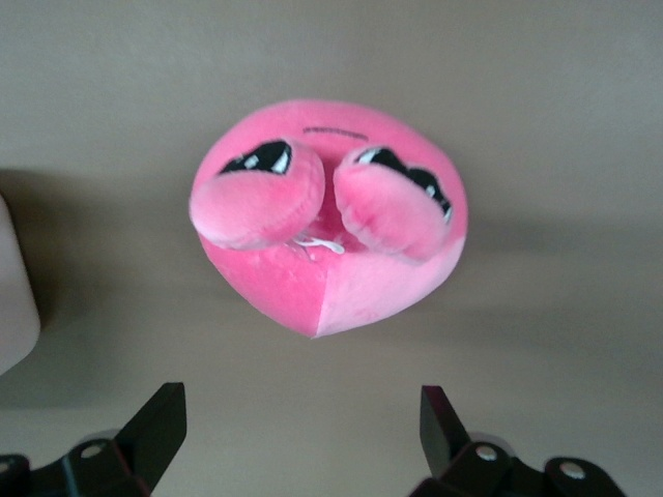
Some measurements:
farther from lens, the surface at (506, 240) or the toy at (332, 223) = the surface at (506, 240)
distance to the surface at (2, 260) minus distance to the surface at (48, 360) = -6.0 centimetres
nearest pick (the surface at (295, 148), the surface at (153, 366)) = the surface at (295, 148)
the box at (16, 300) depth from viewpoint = 37.1 centimetres
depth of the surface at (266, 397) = 40.0 centimetres
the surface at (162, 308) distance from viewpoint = 38.5 centimetres
